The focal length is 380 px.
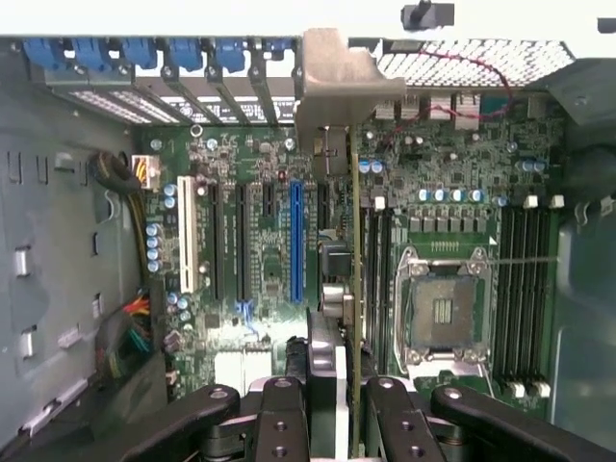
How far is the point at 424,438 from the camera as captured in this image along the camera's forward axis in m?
0.08

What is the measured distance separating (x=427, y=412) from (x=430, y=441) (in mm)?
22

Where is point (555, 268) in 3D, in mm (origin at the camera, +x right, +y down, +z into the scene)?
(198, 26, 299)

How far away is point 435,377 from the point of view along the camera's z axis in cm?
30.4

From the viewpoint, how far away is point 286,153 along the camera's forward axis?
28.7cm

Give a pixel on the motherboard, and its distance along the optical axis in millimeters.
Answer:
[261,250], 293 millimeters

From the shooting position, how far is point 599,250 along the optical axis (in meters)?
0.26

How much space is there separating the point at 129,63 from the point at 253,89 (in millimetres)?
59

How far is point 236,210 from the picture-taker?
28.8 centimetres

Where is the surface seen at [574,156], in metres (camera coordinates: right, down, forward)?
(0.197, -0.058, 0.277)

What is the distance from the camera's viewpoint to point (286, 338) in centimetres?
30.0

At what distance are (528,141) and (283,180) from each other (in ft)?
0.63

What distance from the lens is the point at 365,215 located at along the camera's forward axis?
286 millimetres

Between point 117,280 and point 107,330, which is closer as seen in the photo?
point 107,330

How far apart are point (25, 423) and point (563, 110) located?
0.39m

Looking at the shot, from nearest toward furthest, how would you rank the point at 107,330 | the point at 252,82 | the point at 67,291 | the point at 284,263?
the point at 252,82 → the point at 67,291 → the point at 107,330 → the point at 284,263

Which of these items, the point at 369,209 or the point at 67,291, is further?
the point at 369,209

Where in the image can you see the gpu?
(354, 250)

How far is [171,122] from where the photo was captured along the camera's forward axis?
0.886 feet
